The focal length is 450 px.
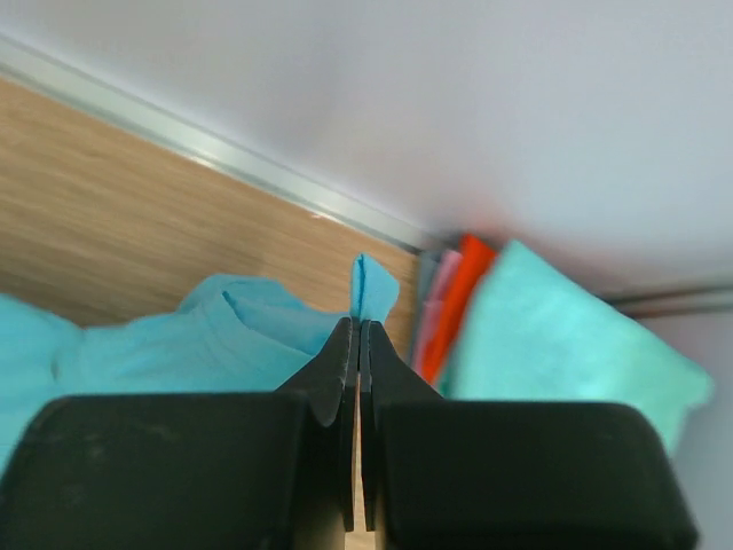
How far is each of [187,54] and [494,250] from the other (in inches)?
13.87

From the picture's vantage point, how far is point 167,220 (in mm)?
377

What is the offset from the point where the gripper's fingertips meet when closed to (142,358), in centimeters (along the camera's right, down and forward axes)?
(-11.4, 2.5, 8.2)

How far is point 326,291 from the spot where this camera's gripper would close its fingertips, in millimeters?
282

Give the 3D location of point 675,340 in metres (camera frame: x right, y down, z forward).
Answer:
(0.325, 0.070, 0.470)

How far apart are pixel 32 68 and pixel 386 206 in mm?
322

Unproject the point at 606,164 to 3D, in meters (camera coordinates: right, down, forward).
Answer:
(0.173, -0.080, 0.323)

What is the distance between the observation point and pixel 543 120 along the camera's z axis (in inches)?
11.70

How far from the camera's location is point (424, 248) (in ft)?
1.61

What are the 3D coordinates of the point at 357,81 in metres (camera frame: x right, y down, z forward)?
(-0.007, -0.131, 0.305)

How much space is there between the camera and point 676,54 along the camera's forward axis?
0.23 m

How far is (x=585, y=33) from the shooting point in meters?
0.23

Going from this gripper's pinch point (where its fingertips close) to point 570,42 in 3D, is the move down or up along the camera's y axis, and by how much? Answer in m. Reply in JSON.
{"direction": "up", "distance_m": 0.142}

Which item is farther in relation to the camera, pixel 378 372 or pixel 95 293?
pixel 95 293

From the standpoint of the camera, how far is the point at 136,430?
0.03 meters

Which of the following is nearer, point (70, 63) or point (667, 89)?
point (667, 89)

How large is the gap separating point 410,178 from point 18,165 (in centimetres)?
31.1

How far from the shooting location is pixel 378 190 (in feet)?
1.46

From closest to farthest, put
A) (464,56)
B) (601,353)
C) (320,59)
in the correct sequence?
(464,56) < (320,59) < (601,353)

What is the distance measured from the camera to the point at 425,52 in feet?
0.88

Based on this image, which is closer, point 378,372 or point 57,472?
point 57,472

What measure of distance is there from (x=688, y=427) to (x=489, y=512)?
516 millimetres

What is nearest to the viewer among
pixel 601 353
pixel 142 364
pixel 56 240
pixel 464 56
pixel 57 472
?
pixel 57 472

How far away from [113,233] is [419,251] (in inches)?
11.47

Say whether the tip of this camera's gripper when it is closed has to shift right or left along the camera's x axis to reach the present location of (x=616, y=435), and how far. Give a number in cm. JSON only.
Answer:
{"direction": "right", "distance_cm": 2.1}

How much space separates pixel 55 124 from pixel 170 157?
0.281ft

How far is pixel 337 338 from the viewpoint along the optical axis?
0.396ft
